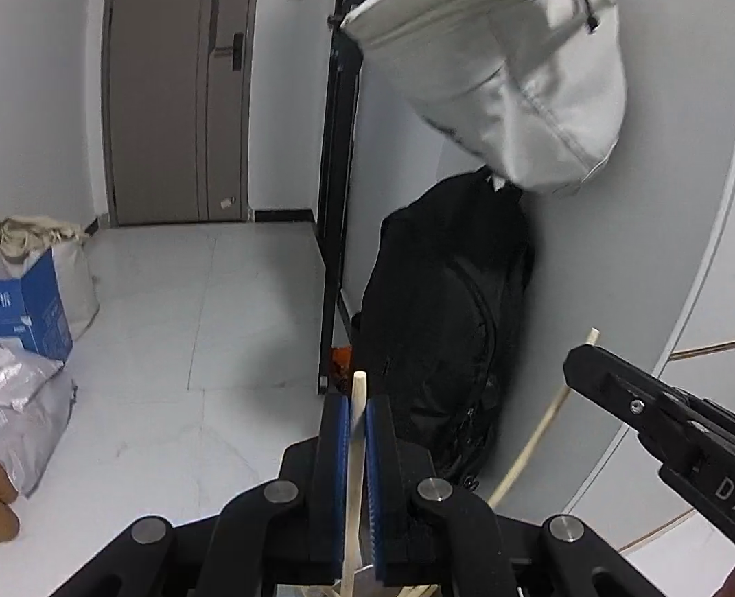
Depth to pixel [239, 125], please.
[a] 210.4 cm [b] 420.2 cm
a
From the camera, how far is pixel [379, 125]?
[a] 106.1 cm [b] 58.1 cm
a
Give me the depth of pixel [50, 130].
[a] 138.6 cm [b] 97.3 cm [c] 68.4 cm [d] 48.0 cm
a
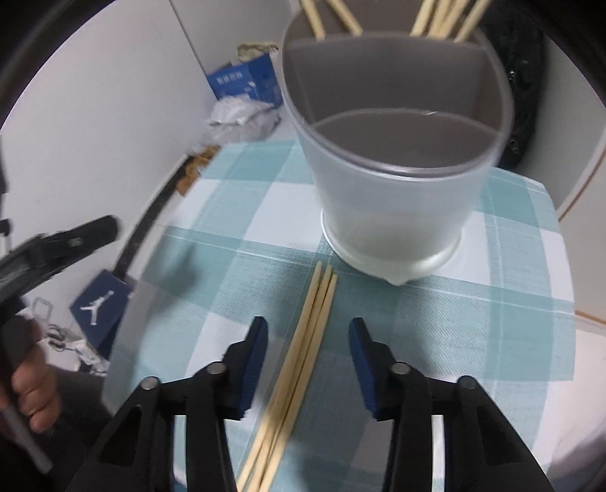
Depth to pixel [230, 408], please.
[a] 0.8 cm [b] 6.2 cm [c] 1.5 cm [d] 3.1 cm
b
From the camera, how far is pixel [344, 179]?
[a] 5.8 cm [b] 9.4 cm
b
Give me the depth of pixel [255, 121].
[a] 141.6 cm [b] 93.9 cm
b
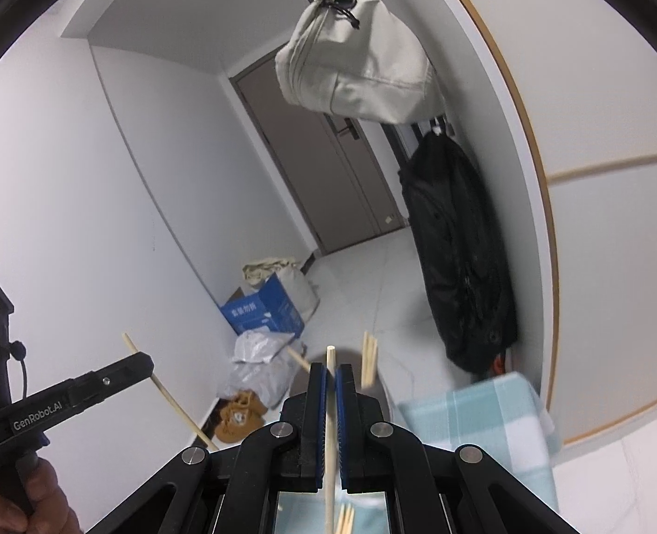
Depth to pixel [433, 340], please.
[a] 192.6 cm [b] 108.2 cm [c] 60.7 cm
b
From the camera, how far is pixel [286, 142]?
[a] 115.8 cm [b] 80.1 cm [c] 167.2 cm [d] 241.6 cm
d
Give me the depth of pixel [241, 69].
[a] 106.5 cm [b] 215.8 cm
b
